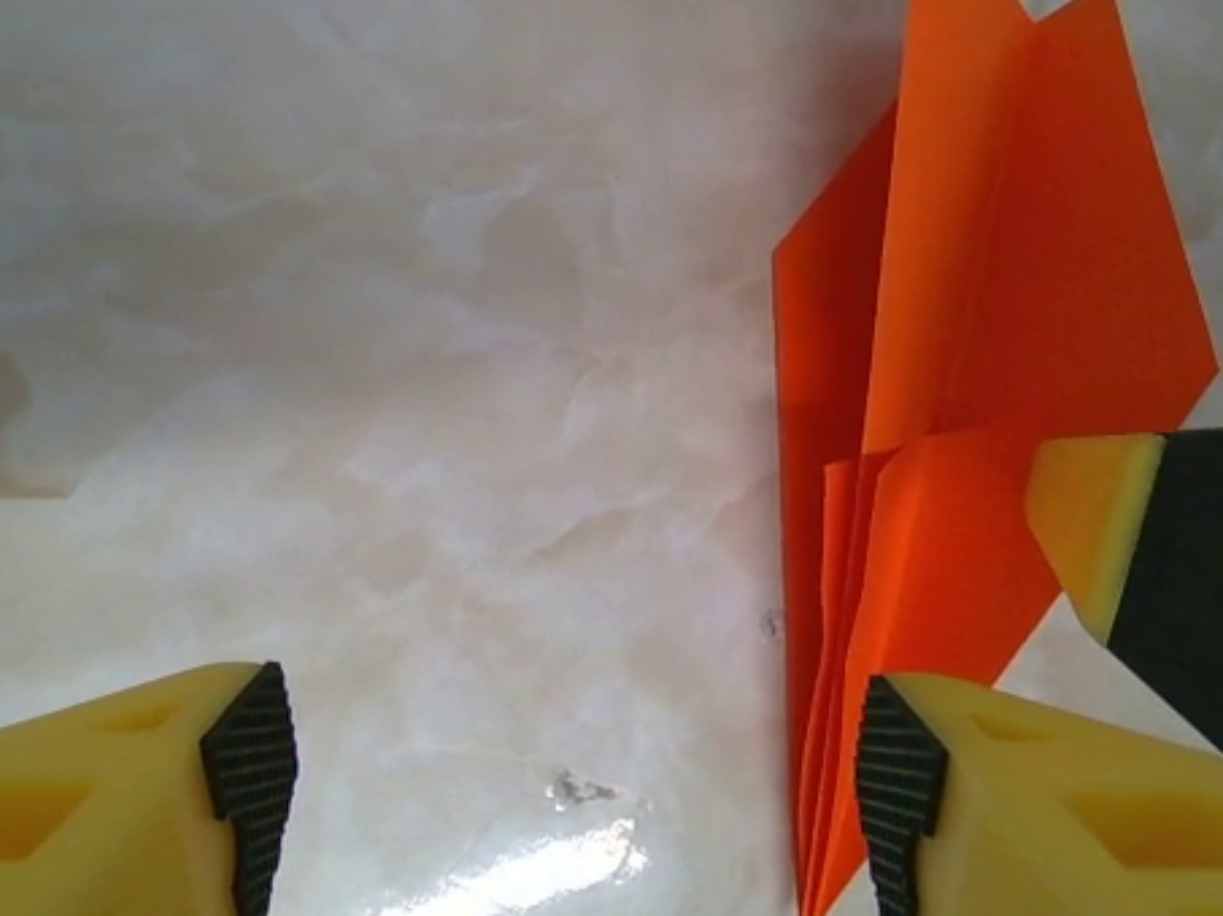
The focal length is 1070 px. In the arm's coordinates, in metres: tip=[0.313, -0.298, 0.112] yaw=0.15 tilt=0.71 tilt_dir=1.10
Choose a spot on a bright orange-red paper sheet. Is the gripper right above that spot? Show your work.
Bright orange-red paper sheet: pixel (984, 290)
Going straight down, the gripper lands at: (320, 586)
Gap right in the image ≈ 0.129 m
Gap up in the image ≈ 0.056 m
Image right, in the arm's axes = (cos(yaw), sin(yaw)) = (cos(0.15), sin(0.15)) = (0.989, 0.149)
Image up, in the arm's axes = (-sin(yaw), cos(yaw)) = (-0.149, 0.989)
Move = gap right × image right + gap up × image up = 0.129 × (0.989, 0.149) + 0.056 × (-0.149, 0.989) = (0.119, 0.075) m
New position = tip + move = (0.313, -0.298) + (0.119, 0.075) = (0.432, -0.223) m
Distance to move = √(0.119² + 0.075²) = 0.141 m
Lined up (within 0.02 m)? 0.141 ≥ 0.02, so no
